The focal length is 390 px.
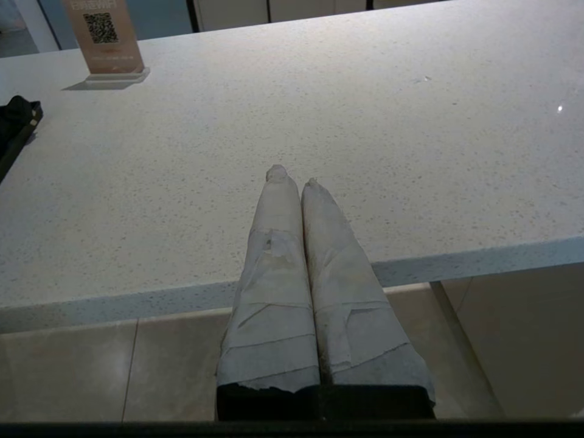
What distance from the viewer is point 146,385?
1.14 m

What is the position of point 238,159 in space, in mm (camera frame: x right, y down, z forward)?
(-57, -63, 410)

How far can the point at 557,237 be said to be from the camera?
0.32m

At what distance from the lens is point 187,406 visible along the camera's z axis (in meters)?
1.10

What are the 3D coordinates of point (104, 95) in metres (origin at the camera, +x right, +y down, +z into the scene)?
(-0.259, -0.171, 0.522)

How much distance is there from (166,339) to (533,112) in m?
1.17

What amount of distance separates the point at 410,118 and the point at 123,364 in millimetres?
1134

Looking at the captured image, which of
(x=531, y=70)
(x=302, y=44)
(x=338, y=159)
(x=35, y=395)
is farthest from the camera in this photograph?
(x=35, y=395)

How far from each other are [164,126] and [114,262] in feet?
0.68

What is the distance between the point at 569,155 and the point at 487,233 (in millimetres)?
146

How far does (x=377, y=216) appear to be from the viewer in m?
0.34

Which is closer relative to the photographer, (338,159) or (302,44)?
(338,159)

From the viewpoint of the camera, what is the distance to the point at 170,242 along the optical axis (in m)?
0.33

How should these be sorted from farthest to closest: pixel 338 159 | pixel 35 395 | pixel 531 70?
1. pixel 35 395
2. pixel 531 70
3. pixel 338 159

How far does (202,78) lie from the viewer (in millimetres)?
552

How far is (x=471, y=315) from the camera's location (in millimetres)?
1142

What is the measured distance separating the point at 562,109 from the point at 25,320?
22.49 inches

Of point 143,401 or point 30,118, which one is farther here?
point 143,401

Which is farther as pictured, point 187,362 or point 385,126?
point 187,362

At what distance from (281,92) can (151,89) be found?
18.4cm

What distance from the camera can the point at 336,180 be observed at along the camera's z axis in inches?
14.98

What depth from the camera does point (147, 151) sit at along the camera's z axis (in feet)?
1.38

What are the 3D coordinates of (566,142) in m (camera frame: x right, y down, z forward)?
(0.274, -0.076, 0.407)
